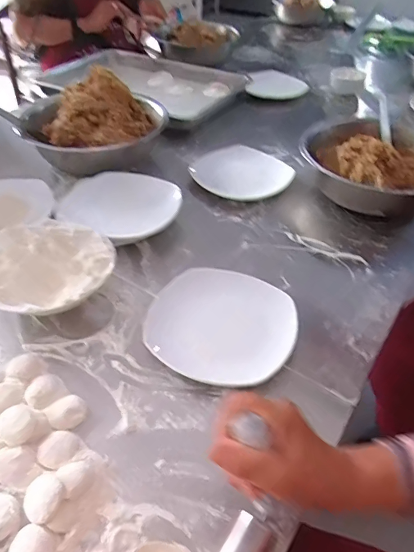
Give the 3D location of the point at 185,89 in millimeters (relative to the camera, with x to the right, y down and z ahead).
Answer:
(-59, -518, 1179)

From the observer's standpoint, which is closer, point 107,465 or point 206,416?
point 107,465

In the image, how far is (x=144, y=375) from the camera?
49.3 cm

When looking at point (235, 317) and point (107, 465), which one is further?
point (235, 317)

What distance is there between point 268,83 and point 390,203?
60.3 centimetres

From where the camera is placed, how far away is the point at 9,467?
15.86 inches

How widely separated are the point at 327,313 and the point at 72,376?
0.331 meters

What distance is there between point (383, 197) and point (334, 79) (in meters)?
0.640

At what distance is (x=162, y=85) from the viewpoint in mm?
1207

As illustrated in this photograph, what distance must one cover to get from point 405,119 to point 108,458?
1.056 meters

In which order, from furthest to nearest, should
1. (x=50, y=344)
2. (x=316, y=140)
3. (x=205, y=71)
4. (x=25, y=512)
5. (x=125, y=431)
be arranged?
(x=205, y=71) → (x=316, y=140) → (x=50, y=344) → (x=125, y=431) → (x=25, y=512)

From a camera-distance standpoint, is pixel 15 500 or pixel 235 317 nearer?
pixel 15 500

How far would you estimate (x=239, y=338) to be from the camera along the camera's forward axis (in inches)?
20.17

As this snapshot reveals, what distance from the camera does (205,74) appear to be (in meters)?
1.163

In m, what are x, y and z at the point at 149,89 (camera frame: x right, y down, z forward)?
(-0.165, -0.538, 1.225)

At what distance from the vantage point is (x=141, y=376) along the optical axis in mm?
491

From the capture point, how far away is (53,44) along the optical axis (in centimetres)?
133.4

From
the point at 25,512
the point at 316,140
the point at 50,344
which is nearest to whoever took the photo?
the point at 25,512

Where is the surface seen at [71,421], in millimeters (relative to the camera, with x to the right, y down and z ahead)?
(-142, 152, 442)

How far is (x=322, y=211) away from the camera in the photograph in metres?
0.752

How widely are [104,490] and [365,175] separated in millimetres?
594

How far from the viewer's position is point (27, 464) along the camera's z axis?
40.6 centimetres

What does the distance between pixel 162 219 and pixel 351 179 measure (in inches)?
12.88
